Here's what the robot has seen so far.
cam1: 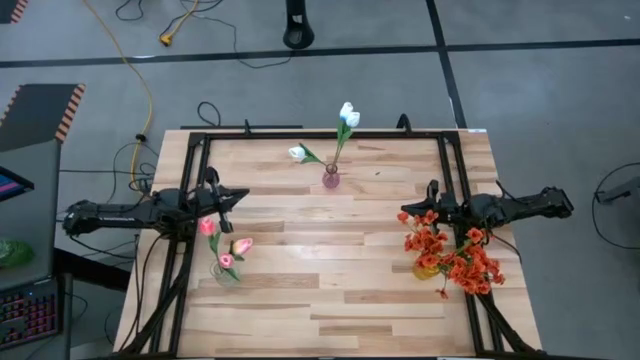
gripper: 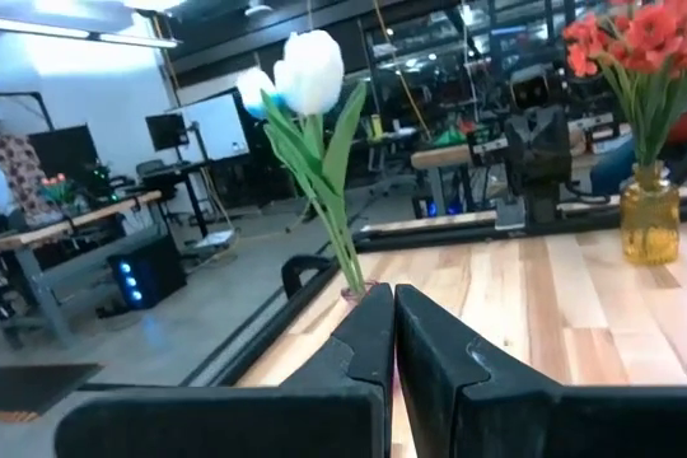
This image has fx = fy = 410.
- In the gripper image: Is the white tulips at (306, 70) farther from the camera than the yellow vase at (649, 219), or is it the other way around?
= yellow vase
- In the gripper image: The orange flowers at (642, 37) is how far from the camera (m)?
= 0.408
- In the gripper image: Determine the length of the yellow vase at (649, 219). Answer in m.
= 0.125
